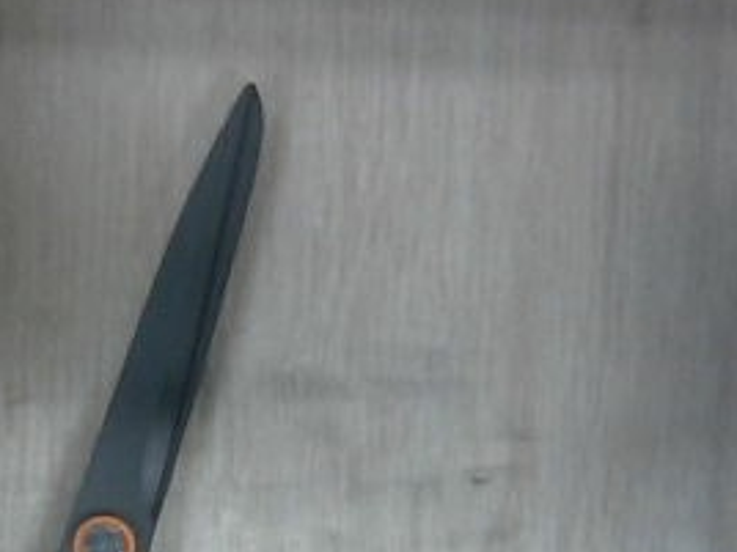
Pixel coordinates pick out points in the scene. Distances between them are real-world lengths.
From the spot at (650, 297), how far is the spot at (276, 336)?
6.8 centimetres.
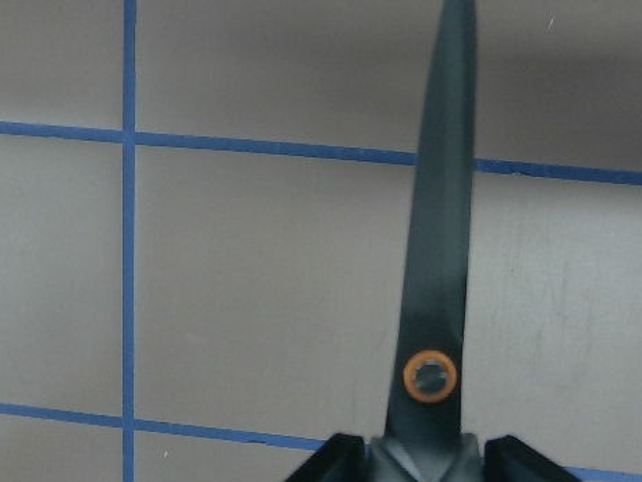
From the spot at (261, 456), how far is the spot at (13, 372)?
22.4 centimetres.
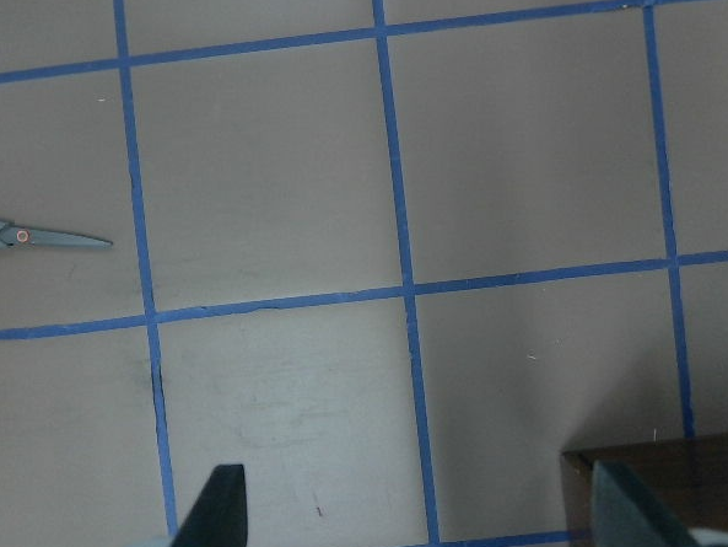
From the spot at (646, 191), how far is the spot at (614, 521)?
45.7 centimetres.
